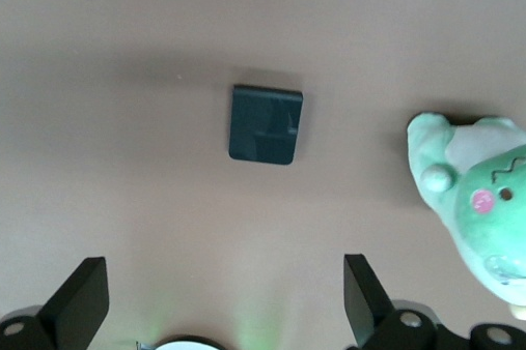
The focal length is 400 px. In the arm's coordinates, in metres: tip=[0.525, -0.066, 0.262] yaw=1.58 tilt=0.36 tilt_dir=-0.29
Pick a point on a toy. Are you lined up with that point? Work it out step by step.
Toy: at (504, 213)
Where the gripper would land: (267, 60)
Gap right in the image: about 0.172 m
Gap up in the image: about -0.053 m
Image right, in the arm's axes = (cos(yaw), sin(yaw)) = (cos(1.58), sin(1.58)) = (-0.009, 1.000)
Image up, in the arm's axes = (-sin(yaw), cos(yaw)) = (-1.000, -0.009)
Move = gap right * image right + gap up * image up = 0.172 * (-0.009, 1.000) + (-0.053) * (-1.000, -0.009) = (0.051, 0.172) m
Target = tip + move = (0.525, -0.066) + (0.051, 0.172) = (0.576, 0.106) m
Distance to move = sqrt(0.051^2 + 0.172^2) = 0.179 m
Lined up (within 0.02 m)? 0.179 >= 0.02, so no
